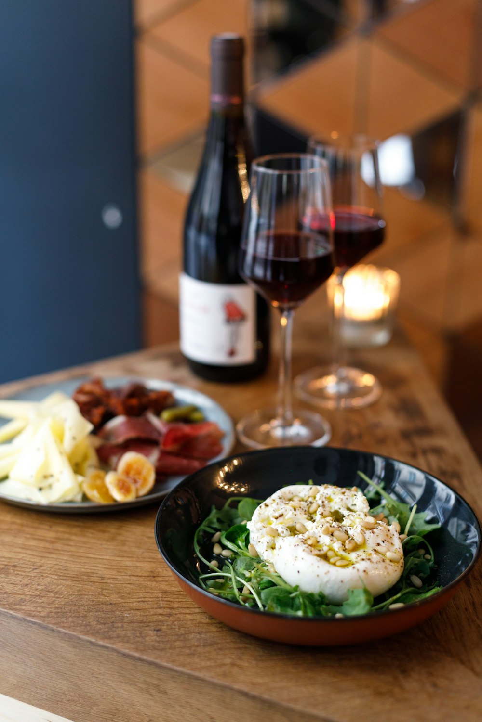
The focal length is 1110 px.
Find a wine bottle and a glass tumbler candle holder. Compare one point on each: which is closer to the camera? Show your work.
Wine bottle: at (217, 239), depth ~ 93.4 cm
Glass tumbler candle holder: at (365, 305), depth ~ 105.7 cm
Comparison: 93.4 < 105.7
Closer: wine bottle
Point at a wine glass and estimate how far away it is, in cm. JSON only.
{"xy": [286, 277], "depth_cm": 80.2}
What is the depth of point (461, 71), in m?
1.440
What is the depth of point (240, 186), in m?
0.940
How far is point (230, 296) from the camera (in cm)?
91.9
